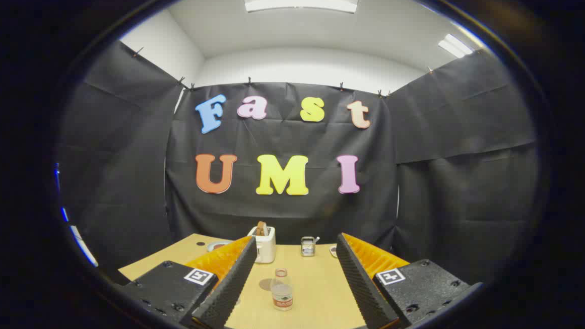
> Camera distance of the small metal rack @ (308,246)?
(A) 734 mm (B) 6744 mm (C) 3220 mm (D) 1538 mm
A
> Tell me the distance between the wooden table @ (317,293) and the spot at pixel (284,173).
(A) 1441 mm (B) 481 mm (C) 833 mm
C
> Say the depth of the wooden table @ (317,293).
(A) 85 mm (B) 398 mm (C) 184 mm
B
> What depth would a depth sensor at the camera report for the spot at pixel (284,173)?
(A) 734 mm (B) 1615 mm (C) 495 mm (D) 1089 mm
D
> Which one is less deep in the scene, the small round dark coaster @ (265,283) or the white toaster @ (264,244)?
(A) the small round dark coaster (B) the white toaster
A
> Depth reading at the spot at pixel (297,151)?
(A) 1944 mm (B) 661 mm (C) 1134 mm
C
